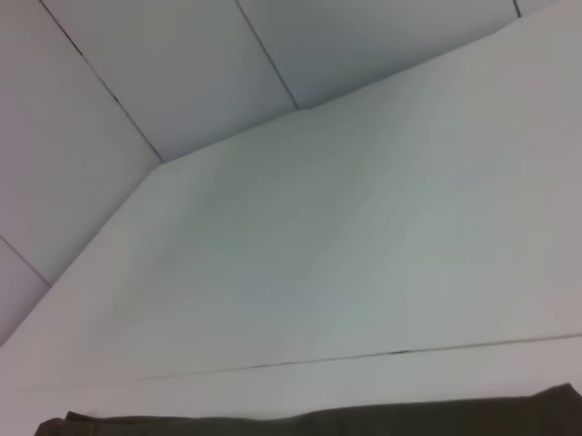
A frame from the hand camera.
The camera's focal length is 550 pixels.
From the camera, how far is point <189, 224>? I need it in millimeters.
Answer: about 856 millimeters
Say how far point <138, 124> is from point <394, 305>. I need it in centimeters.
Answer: about 86.8 centimeters
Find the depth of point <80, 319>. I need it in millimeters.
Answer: about 799 millimeters
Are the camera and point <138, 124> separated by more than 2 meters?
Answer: no
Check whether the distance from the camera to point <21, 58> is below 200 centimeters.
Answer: yes
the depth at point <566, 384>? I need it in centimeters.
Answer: about 33.1 centimeters
